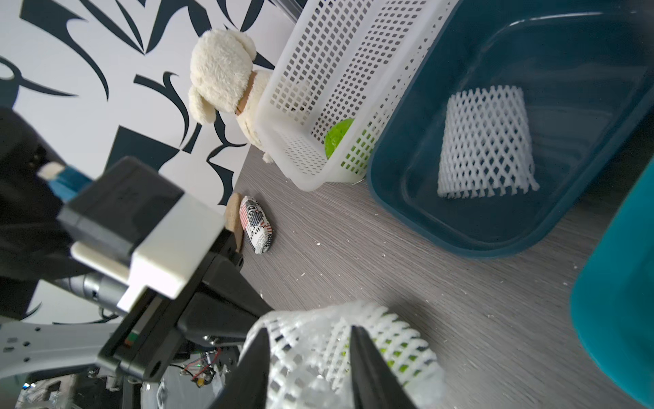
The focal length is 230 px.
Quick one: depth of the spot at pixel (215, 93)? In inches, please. 16.4
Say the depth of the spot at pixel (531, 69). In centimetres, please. 22.9
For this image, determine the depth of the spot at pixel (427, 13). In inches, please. 8.0
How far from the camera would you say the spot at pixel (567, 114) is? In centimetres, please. 20.2
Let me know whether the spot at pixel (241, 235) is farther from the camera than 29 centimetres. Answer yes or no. Yes.
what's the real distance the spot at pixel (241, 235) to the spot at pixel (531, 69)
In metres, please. 0.561
